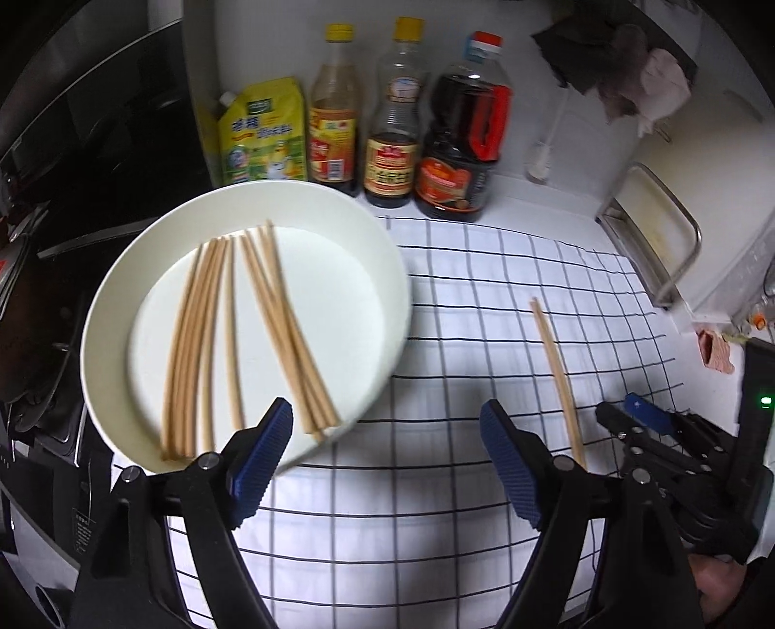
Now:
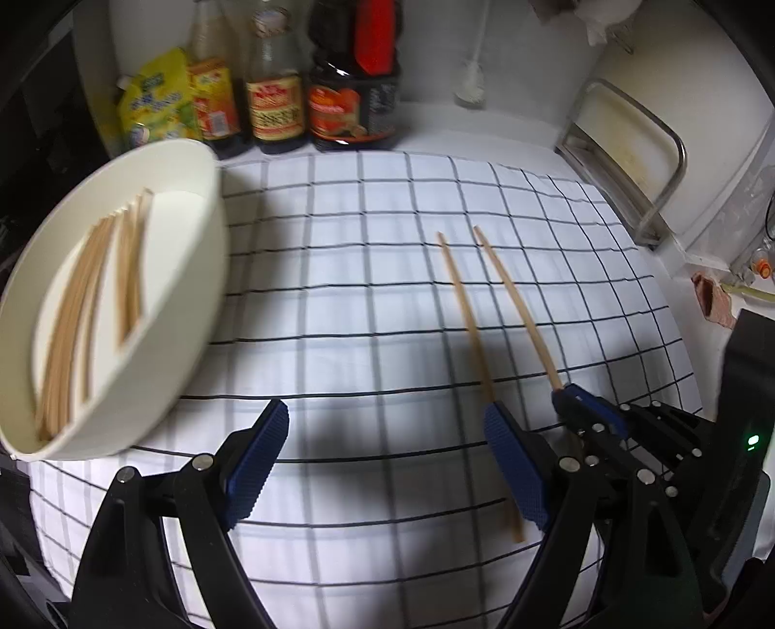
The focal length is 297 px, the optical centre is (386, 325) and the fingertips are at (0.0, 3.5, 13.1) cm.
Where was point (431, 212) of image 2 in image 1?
[518, 283]
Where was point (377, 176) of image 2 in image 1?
[479, 248]
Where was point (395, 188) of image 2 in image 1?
[492, 260]
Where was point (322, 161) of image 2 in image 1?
[436, 227]
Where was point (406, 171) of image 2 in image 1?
[499, 246]
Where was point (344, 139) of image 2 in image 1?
[445, 207]
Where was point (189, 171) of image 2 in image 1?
[329, 216]
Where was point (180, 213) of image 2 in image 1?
[311, 251]
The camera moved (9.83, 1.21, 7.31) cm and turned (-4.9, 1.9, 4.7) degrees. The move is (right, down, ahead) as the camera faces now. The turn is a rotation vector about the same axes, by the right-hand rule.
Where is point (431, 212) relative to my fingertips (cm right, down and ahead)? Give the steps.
Match in image 1: (518, 283)
Lens distortion: too large to triangulate
Depth ~ 24.9 cm
Right of the camera ~ 4.0 cm
Down from the camera ~ -10.0 cm
From the fingertips = (right, down, depth) - fingertips = (4.0, -10.0, 24.9) - (0.0, 3.5, 13.1) = (4.0, -13.5, 11.8) cm
Is that point where the fingertips would close? no
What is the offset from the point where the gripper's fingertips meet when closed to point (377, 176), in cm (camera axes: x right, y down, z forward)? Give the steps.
Match in image 1: (479, 248)
Lens distortion: too large to triangulate
Depth ~ 25.4 cm
Right of the camera ~ -0.9 cm
Down from the camera ~ -14.0 cm
From the fingertips = (right, down, depth) - fingertips = (-0.9, -14.0, 25.4) - (0.0, 3.5, 13.1) = (-0.9, -17.5, 12.3) cm
Is that point where the fingertips would close? no
